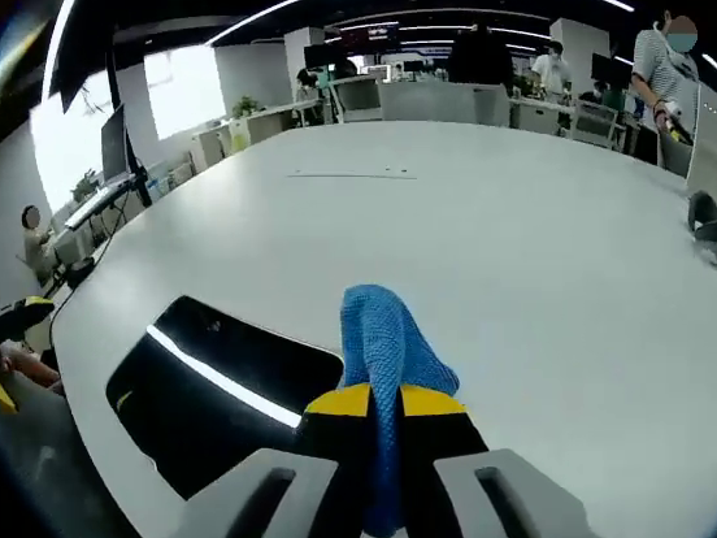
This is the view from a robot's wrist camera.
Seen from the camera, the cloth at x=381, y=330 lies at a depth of 0.12m.
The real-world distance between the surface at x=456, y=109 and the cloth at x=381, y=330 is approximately 1.28m.
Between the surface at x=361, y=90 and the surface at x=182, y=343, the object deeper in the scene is the surface at x=361, y=90.
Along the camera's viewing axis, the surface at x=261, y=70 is 4.74m out.
